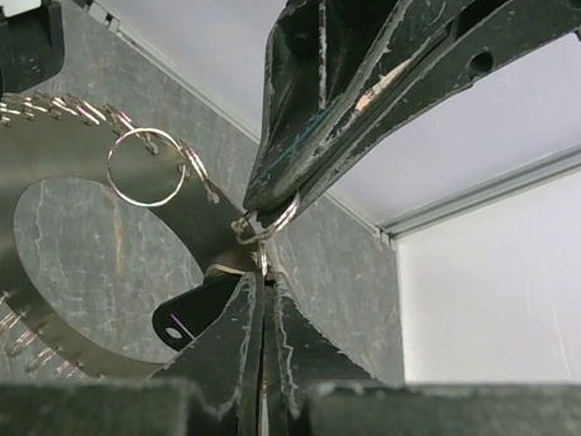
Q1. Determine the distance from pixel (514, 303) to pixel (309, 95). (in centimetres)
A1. 78.3 cm.

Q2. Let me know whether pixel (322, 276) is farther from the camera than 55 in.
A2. No.

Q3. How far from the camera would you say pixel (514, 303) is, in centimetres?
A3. 86.0 cm.

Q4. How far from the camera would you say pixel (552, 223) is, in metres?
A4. 0.879 m.

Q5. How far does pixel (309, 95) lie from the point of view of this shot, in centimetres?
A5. 17.5 cm.

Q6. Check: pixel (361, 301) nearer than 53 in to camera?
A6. Yes.

